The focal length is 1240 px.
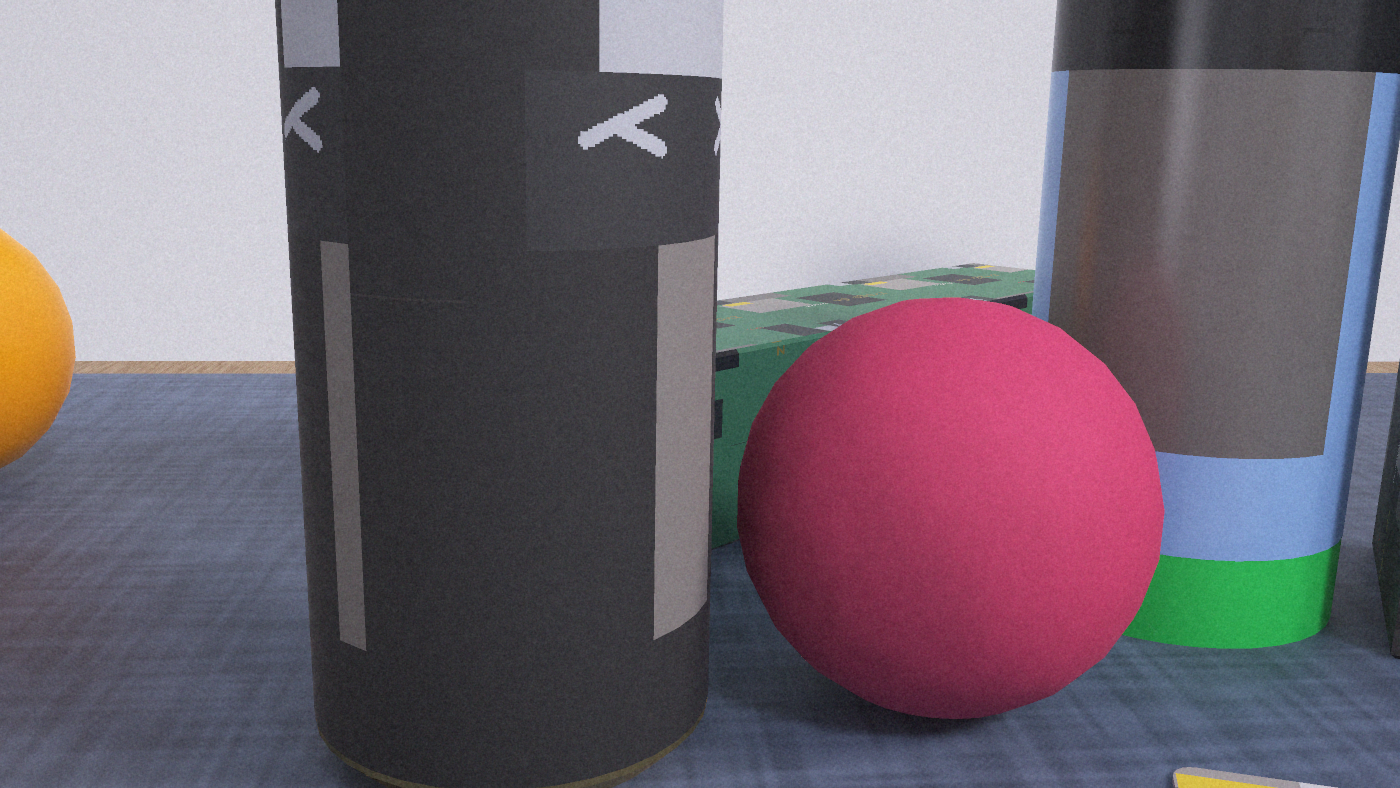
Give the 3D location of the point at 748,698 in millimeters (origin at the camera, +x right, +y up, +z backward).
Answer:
(7, -44, -180)

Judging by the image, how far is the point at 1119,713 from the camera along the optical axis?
17.8 centimetres

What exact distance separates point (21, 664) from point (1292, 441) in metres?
0.197

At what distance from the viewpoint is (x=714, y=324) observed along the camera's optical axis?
15.6 cm

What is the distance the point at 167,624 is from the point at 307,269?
90 mm

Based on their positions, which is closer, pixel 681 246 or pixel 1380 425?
pixel 681 246

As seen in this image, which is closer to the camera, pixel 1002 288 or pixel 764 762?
pixel 764 762

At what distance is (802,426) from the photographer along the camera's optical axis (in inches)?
6.27

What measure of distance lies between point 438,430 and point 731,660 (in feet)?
0.248

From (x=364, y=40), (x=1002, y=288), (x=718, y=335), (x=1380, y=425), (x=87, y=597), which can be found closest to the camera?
(x=364, y=40)

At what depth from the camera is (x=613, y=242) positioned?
135mm

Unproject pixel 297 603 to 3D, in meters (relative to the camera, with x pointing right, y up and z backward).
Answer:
(-0.068, -0.036, -0.211)

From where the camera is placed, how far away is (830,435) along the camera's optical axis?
0.509 ft

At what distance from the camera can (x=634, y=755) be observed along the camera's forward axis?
0.152m

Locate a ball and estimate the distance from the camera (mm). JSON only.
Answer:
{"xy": [950, 507], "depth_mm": 147}

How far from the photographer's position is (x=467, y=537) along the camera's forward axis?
0.138 metres

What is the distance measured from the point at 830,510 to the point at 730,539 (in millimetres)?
91

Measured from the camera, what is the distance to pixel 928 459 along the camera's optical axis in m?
0.148
